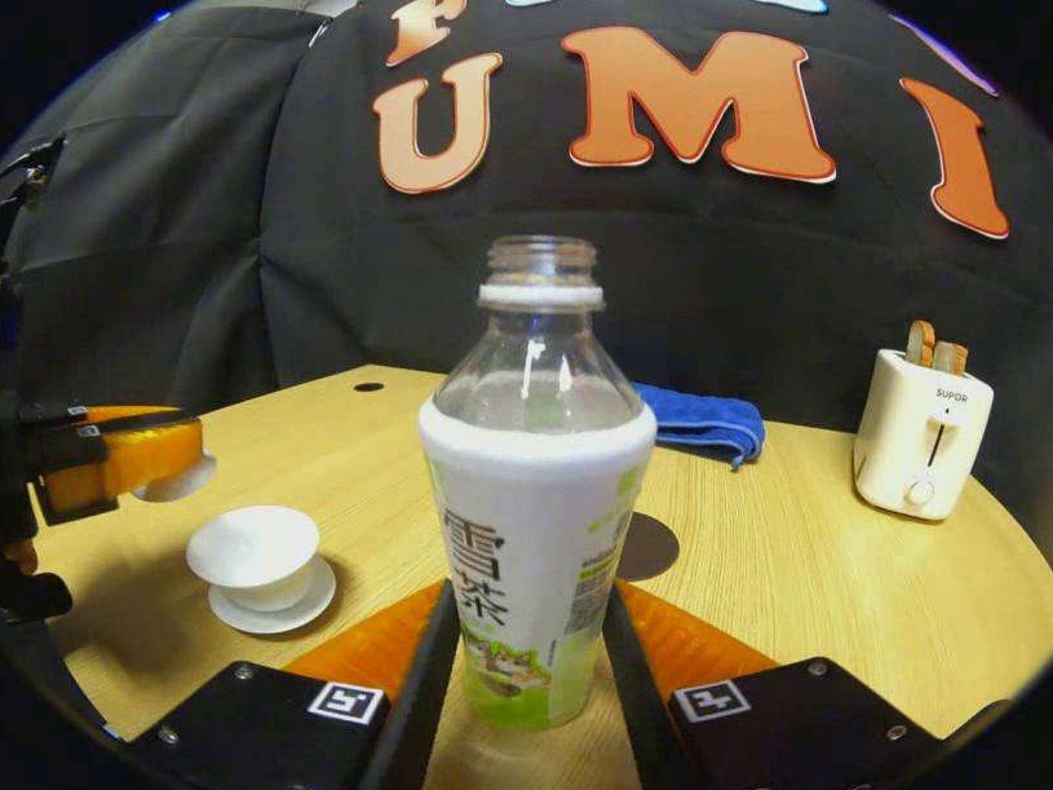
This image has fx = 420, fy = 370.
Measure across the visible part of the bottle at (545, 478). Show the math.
Physical size ≈ 4.7 cm
Edge pixels: (436, 498), (648, 461)
Apparent size = √((648 - 436)² + (498 - 461)²) = 215 px
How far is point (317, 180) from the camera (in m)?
0.683
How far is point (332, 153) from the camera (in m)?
0.642
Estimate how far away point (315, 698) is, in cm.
6.1
